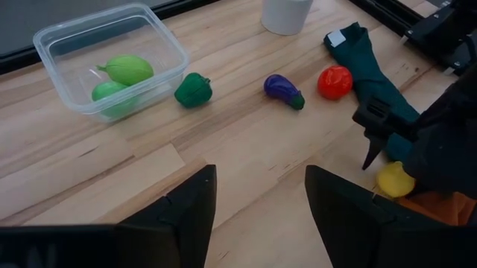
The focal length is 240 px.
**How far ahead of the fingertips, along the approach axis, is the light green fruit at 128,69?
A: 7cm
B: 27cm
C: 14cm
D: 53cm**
B: 27cm

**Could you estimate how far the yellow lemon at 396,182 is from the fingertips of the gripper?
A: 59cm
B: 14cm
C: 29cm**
C: 29cm

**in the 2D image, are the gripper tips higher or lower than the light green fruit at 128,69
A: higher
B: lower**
B: lower

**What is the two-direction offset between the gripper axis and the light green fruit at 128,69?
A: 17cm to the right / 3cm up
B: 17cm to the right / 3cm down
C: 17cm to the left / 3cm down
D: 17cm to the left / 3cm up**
D: 17cm to the left / 3cm up

